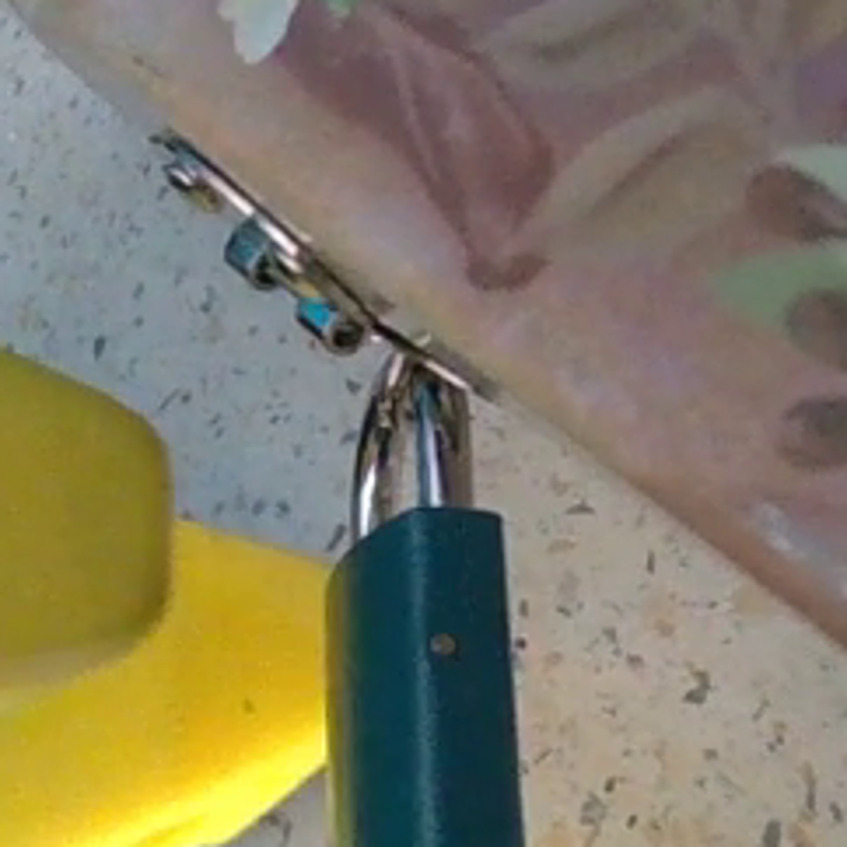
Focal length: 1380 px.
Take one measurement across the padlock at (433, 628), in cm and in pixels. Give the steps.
Actual span ≈ 1.3 cm
Endpoints: (330, 628), (509, 628)
Span in the image = 509 - 330 = 179 px
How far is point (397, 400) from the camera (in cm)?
9.8
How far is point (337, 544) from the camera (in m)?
0.185
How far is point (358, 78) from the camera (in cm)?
7.8
